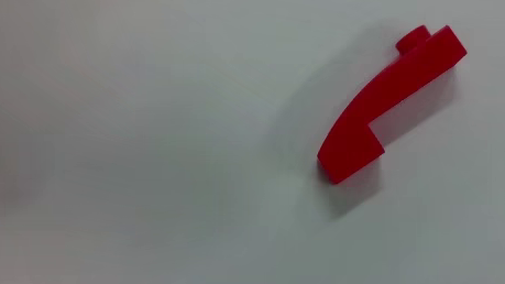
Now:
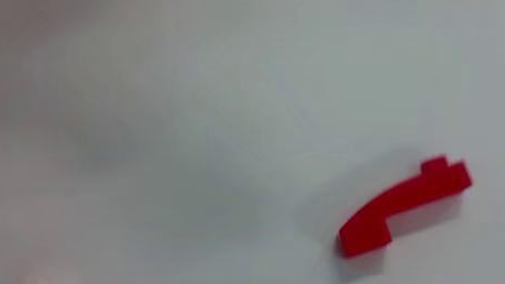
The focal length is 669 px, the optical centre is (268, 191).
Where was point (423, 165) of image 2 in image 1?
[399, 45]
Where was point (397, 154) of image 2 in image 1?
[365, 41]
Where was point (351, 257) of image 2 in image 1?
[339, 182]
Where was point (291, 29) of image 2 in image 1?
out of view
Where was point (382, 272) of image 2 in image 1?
[382, 188]
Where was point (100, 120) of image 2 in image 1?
out of view
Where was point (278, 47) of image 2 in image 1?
out of view
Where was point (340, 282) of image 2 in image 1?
[335, 213]
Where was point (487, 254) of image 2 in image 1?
[502, 133]
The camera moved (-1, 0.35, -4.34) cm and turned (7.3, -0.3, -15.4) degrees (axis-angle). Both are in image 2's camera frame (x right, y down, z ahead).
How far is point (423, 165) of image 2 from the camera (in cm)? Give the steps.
Same point in image 1: (399, 45)
Lens distortion: small
Corrected for the turn = (399, 45) rotated by (-7.3, 0.3, 15.4) degrees = (423, 171)
Parallax in y = 171 - 165 = 6 px, too small to triangulate
Depth by eye: about 22.2 cm
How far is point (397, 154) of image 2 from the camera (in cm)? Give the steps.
Same point in image 1: (365, 41)
Lens distortion: small
Corrected for the turn = (365, 41) rotated by (-7.3, 0.3, 15.4) degrees = (391, 158)
Parallax in x = 391 - 397 = -6 px, too small to triangulate
Depth by eye: about 23.2 cm
